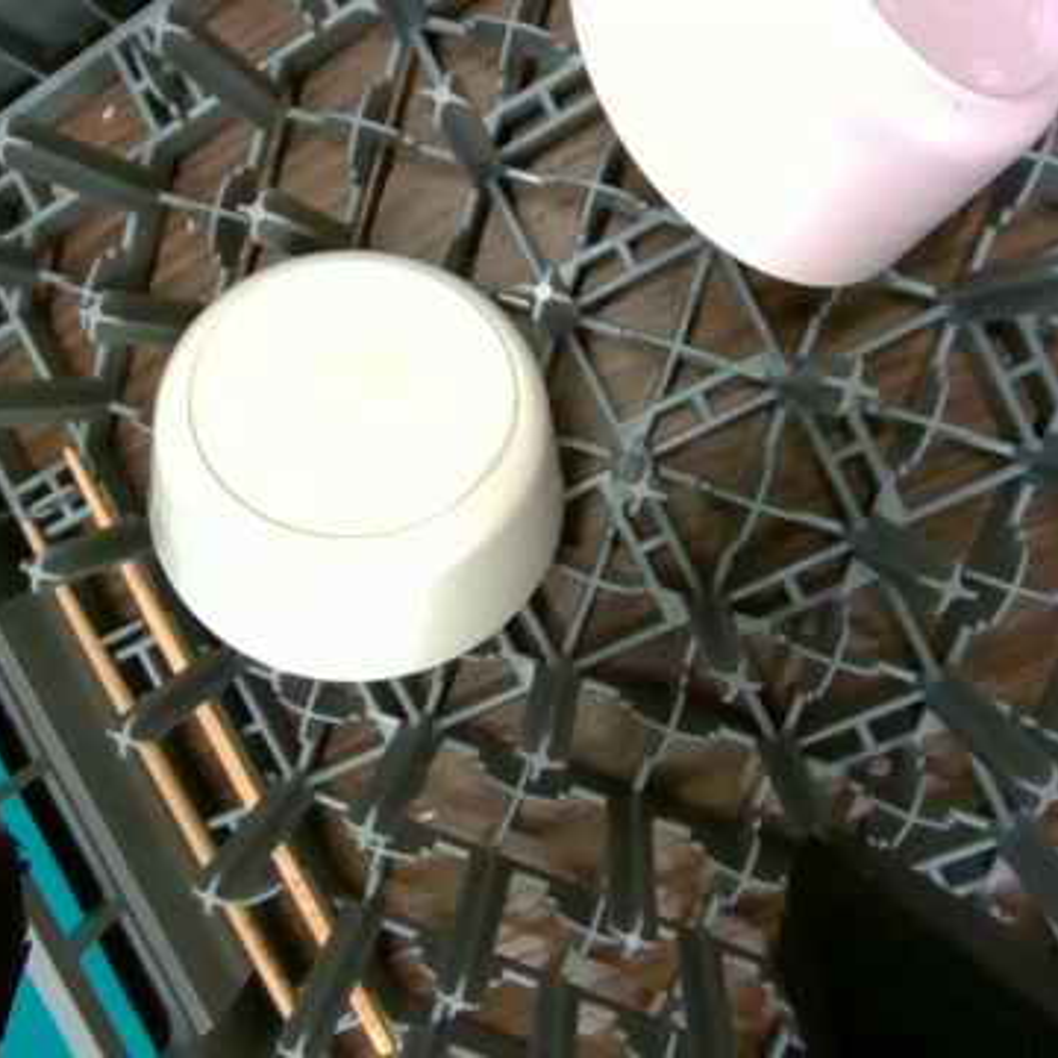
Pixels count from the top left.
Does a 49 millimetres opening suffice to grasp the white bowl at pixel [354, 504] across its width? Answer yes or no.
No
